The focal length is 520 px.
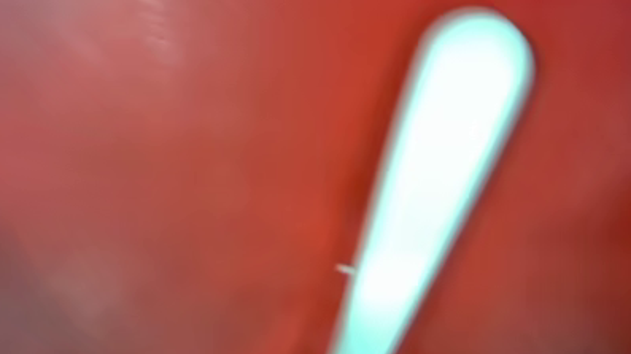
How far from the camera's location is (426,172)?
121mm

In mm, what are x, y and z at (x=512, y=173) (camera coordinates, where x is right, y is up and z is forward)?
(45, 1, 118)

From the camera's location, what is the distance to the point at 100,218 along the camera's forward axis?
0.454 ft

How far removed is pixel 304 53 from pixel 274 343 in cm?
7.7

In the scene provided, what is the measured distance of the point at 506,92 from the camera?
0.372ft

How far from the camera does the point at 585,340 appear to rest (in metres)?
0.125

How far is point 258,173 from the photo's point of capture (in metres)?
0.128

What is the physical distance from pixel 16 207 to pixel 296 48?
0.296 feet

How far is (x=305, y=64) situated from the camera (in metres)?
0.119

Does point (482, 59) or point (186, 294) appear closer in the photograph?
point (482, 59)

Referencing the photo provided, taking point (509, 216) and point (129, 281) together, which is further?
point (129, 281)

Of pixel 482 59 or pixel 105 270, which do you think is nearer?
pixel 482 59

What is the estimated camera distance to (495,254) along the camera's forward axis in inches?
4.87

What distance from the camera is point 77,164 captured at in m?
0.135

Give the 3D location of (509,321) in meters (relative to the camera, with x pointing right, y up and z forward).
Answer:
(0.048, -0.036, 0.127)

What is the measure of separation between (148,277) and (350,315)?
5.6 cm

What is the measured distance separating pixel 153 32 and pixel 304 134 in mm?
43

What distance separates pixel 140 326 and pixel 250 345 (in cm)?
3.3

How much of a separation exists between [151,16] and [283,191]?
52mm

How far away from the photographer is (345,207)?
12.6 cm

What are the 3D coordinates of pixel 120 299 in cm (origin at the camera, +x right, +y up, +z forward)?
(-5.5, -3.5, 14.4)
